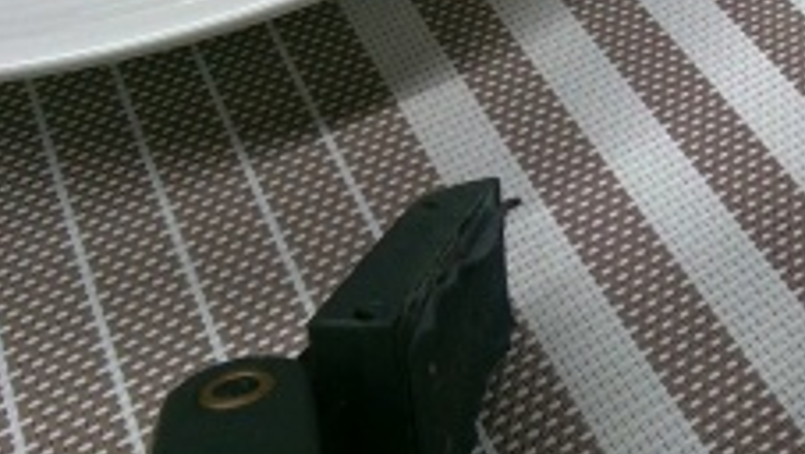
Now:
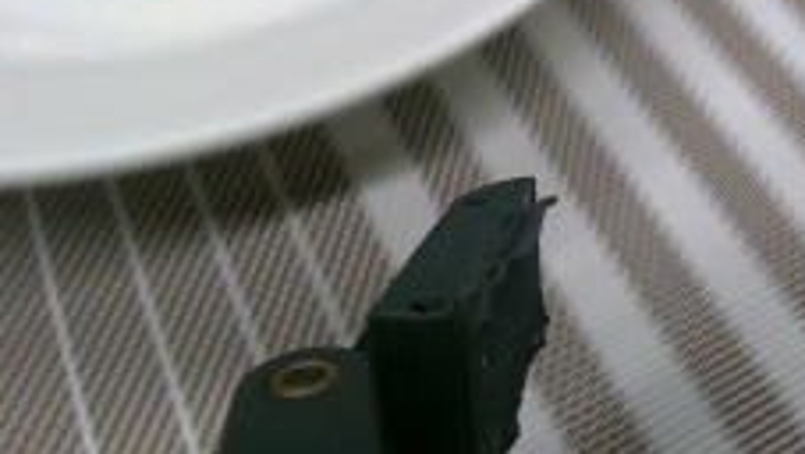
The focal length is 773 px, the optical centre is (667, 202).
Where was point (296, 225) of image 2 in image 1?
[332, 135]
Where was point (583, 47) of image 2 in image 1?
out of view
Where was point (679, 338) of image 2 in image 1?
[774, 242]
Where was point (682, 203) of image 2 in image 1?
[765, 95]
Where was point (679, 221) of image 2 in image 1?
[763, 114]
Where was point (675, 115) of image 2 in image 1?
[748, 0]
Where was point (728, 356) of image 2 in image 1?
out of view
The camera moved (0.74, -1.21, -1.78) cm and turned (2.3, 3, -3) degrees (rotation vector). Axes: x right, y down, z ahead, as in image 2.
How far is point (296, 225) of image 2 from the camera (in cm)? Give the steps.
Match in image 1: (332, 135)
Lens distortion: small
With the camera's turn undone = (332, 135) rotated by (-2.3, -3, 3) degrees = (287, 146)
Parallax in y = 146 - 225 = -79 px
Pixels from centre = 146 - 202 = -56 px
Depth = (focal length * move down - pixels from centre * move ahead) / parallax = (773 * (-1.21) - (-56) * (-1.78)) / (-79) = (-935.33 - 99.68) / (-79) = -1035.01 / (-79) = 13.1 cm
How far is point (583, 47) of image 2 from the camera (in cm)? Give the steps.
Match in image 1: out of view, so can't triangulate
Depth: about 16.6 cm
